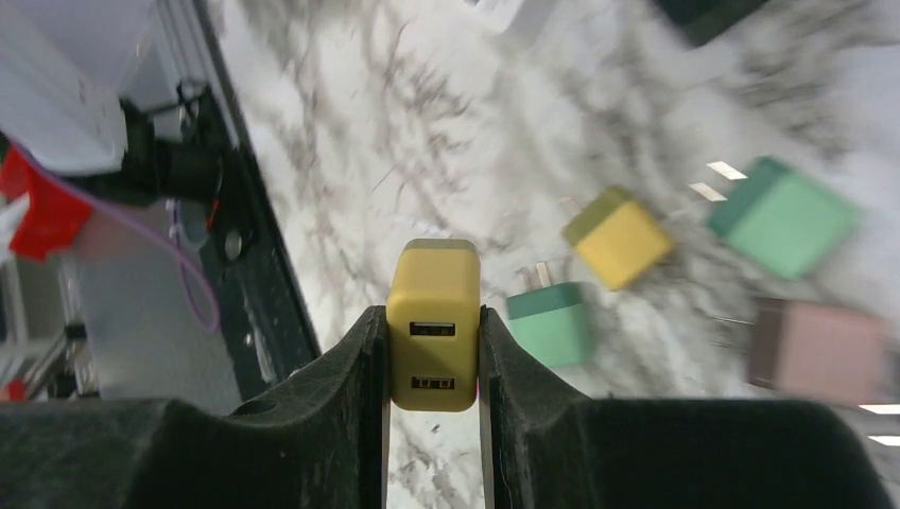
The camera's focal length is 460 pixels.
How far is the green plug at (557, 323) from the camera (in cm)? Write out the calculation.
True size ≈ 5.2 cm
Endpoints: (523, 293), (592, 353)
Apparent size = sqrt((592 - 523)^2 + (353 - 293)^2) = 91 px
Depth = focal length * true size / apparent size = 460 * 5.2 / 91 = 26.3 cm
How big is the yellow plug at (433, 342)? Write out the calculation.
True size ≈ 5.4 cm
Endpoints: (433, 240), (433, 410)
Apparent size = 410 - 240 = 170 px
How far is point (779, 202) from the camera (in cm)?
20.1
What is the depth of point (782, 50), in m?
0.222
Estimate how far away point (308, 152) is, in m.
0.428
